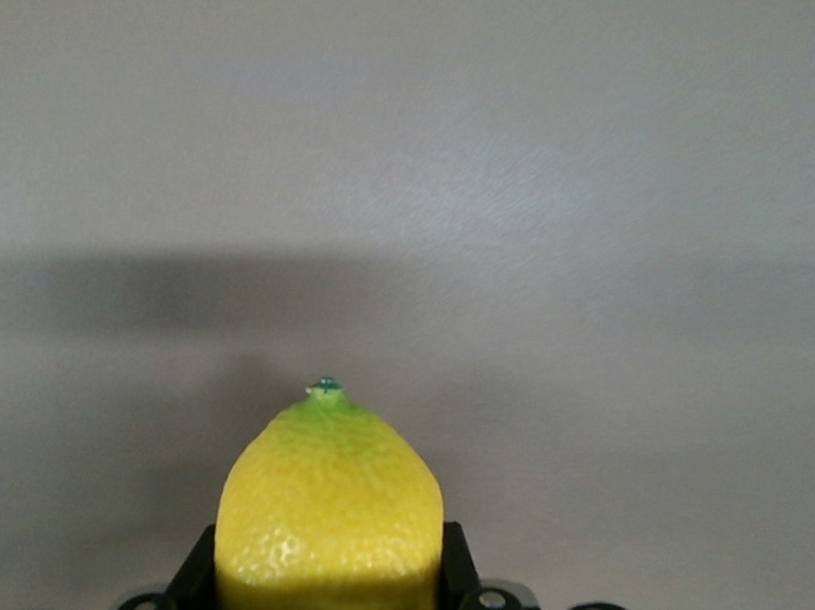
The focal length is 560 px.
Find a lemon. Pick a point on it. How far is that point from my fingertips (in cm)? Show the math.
Where the fingertips would meet: at (333, 546), depth: about 16.4 cm
Lemon: at (330, 517), depth: about 11.9 cm
Ahead = object depth - fingertip depth = 11.9 - 16.4 = -4.5 cm
Right of the fingertips: about 0.2 cm
Down from the fingertips: about -2.3 cm
Distance = sqrt(ahead^2 + right^2 + down^2) = sqrt((-4.5)^2 + 0.2^2 + (-2.3)^2) = 5.1 cm
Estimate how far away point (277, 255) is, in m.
0.21
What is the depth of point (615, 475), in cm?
22.4
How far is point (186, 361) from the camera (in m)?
0.21
